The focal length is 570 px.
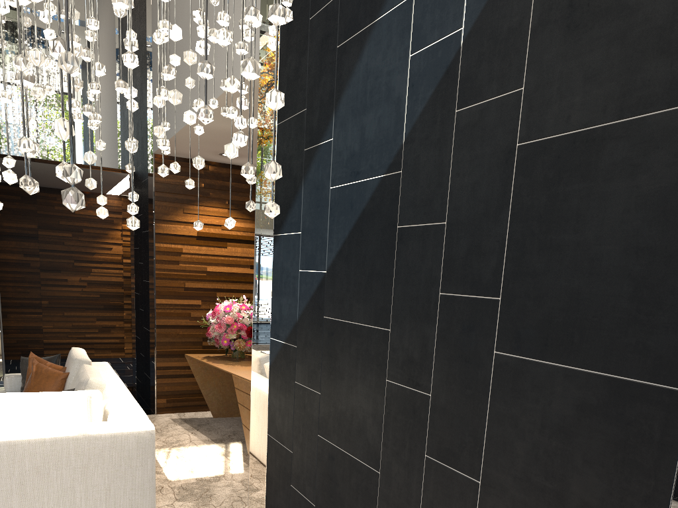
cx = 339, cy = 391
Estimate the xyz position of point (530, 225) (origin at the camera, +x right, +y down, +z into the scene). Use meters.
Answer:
(0.50, -0.43, 1.50)

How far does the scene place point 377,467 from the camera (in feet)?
7.33

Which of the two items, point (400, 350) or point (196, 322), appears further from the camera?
point (196, 322)

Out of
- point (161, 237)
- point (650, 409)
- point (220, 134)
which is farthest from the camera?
point (161, 237)

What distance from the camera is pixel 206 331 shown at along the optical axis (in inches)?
258

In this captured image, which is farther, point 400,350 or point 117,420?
point 117,420

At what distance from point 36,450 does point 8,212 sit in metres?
7.45

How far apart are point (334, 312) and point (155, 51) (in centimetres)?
466

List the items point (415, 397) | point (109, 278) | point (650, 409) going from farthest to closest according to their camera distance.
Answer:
1. point (109, 278)
2. point (415, 397)
3. point (650, 409)

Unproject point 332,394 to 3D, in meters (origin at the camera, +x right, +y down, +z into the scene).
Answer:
(-0.03, 0.02, 2.55)

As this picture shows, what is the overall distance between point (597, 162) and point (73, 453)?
310 centimetres

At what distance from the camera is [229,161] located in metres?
6.14

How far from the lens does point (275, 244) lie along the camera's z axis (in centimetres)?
306

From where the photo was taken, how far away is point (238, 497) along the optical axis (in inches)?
167

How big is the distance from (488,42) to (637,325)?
0.94 meters

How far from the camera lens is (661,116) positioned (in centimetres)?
118

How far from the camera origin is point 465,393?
175 cm

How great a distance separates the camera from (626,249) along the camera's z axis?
126 centimetres

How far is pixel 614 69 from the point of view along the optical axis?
126 cm

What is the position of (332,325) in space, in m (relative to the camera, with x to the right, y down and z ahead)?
(-0.03, -0.29, 2.52)

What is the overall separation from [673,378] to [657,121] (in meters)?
0.53

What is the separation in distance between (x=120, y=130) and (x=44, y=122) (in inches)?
32.3

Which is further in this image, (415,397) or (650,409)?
(415,397)
